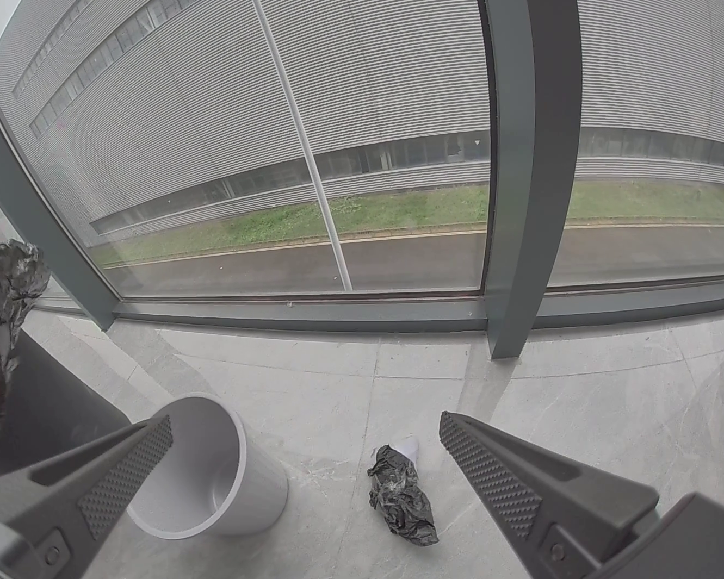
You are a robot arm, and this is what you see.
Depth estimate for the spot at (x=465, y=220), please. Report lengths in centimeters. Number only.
57.2

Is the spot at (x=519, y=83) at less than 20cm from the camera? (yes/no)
No

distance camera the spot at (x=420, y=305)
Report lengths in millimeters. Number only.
699

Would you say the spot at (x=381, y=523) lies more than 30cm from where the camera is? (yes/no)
Yes

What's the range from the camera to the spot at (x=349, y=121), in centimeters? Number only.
45.5

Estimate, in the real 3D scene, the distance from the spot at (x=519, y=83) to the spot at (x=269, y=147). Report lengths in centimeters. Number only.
44.1

